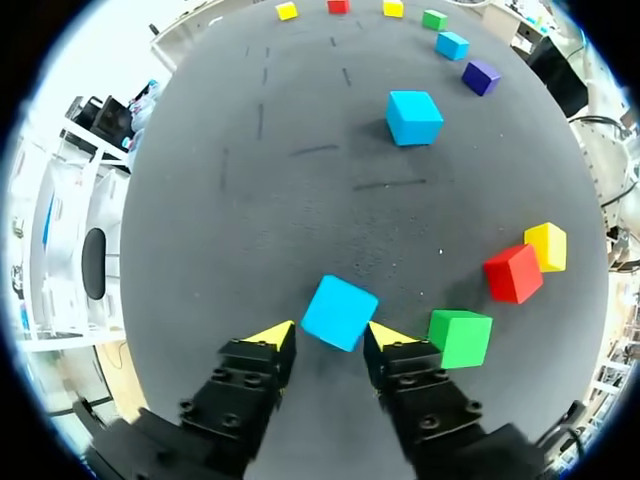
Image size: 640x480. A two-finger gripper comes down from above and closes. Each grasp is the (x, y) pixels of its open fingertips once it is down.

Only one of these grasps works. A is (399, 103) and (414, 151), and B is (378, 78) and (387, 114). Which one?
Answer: A

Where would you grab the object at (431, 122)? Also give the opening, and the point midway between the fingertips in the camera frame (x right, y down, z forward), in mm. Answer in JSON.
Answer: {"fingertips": [[383, 106], [402, 149]], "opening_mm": 43, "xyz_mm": [46, -87, 132]}

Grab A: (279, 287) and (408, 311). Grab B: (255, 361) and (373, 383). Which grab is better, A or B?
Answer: A

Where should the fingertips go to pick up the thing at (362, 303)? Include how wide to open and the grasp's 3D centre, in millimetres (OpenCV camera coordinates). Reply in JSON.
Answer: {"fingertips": [[302, 287], [381, 326]], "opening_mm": 53, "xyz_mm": [7, 37, 120]}

